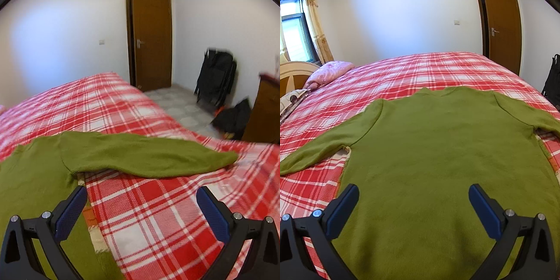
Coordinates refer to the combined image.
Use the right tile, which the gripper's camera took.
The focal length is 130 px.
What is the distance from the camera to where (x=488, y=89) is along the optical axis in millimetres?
378

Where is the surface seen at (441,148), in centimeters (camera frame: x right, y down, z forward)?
(3.6, 1.4, 21.8)

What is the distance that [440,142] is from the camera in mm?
229

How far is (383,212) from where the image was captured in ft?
0.493

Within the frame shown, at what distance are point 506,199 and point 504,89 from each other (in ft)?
1.285

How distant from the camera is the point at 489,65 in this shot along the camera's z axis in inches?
23.92

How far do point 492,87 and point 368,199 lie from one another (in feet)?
1.561

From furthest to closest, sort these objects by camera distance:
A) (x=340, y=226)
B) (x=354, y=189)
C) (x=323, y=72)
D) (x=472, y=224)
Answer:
(x=323, y=72)
(x=472, y=224)
(x=354, y=189)
(x=340, y=226)

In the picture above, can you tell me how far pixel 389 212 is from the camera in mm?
150

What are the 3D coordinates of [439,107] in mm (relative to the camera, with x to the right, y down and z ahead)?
(48, -78, 311)

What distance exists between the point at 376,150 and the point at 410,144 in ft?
0.202

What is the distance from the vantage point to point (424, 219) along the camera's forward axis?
0.464 ft

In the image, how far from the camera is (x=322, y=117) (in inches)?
15.98

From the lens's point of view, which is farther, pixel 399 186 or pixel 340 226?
pixel 399 186

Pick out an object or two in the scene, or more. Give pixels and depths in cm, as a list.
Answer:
- green long-sleeved sweater [438, 150]: 21.5 cm

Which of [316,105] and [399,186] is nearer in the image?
[399,186]

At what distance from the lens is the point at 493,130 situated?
0.235 m

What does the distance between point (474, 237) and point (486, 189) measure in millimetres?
67
